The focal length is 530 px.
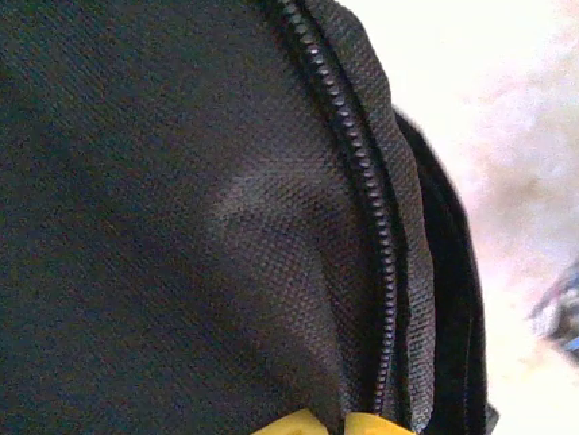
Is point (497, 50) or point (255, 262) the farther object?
point (497, 50)

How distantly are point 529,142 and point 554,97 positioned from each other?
2.8 centimetres

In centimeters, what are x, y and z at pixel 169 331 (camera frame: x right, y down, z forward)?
(-2.7, 2.6, 12.1)

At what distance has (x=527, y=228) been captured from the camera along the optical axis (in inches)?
9.62

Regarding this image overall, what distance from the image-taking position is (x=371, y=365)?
95 mm

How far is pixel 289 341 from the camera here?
0.092 meters

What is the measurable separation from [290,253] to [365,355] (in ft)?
0.077

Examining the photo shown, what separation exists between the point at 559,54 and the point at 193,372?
0.806 ft

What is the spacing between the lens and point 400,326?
9.6 centimetres

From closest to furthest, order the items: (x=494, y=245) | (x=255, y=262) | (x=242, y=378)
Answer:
1. (x=255, y=262)
2. (x=242, y=378)
3. (x=494, y=245)

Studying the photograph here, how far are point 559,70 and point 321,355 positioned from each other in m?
0.238

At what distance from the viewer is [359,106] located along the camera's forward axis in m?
0.092

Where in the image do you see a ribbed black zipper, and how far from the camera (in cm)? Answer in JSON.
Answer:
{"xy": [363, 176], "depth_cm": 9.4}

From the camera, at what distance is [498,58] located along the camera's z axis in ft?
0.863

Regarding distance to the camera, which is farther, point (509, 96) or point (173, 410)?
point (509, 96)

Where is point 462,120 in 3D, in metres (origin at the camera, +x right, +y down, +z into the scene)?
(0.084, -0.047, 0.256)

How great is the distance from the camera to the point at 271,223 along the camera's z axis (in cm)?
9.5

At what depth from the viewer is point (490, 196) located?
24.8cm
